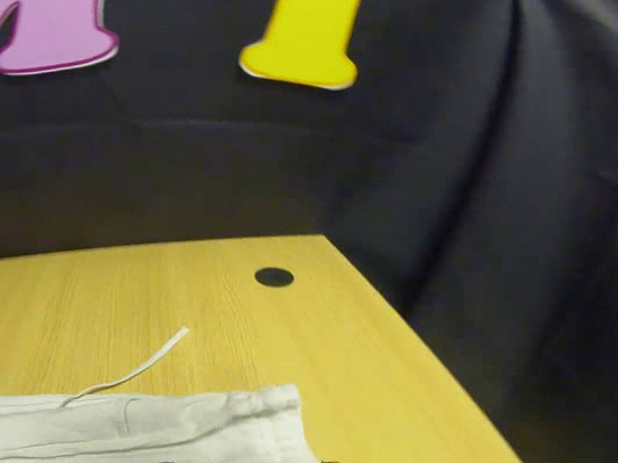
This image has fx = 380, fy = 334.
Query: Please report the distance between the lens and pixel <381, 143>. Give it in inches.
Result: Estimated at 23 in.
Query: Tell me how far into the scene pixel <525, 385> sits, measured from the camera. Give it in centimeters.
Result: Estimated at 64 cm.
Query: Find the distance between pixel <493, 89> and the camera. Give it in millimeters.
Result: Looks like 581 mm.
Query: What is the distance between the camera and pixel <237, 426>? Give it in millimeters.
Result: Roughly 258 mm from the viewpoint.
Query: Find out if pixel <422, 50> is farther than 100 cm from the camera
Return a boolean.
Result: false
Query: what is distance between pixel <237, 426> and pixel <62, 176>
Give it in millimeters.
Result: That's roughly 418 mm.
